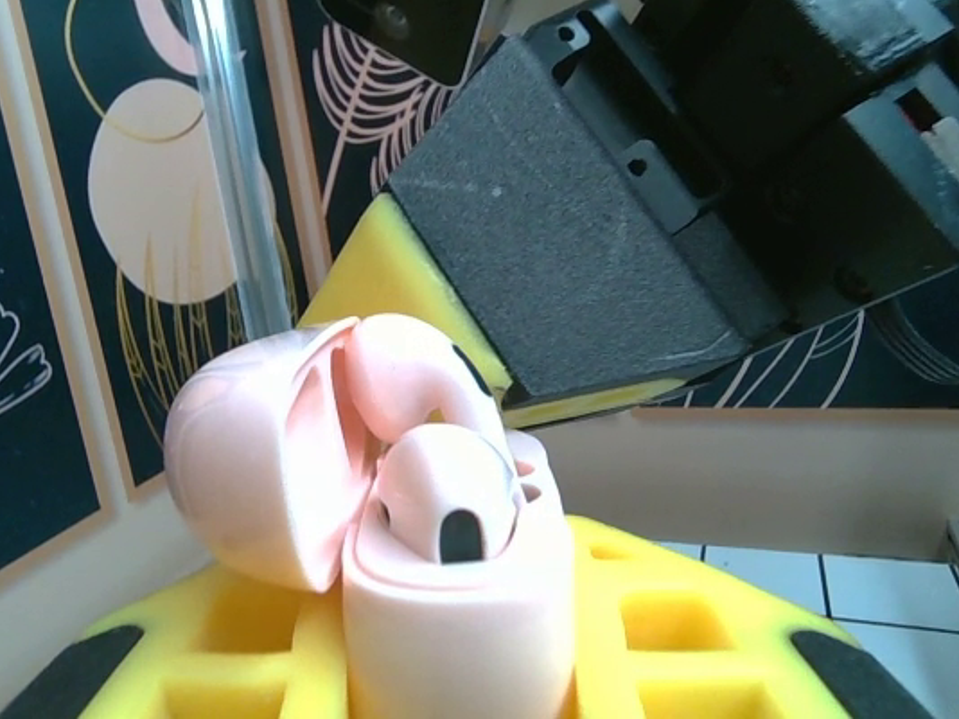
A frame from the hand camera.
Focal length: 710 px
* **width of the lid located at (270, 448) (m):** 0.020
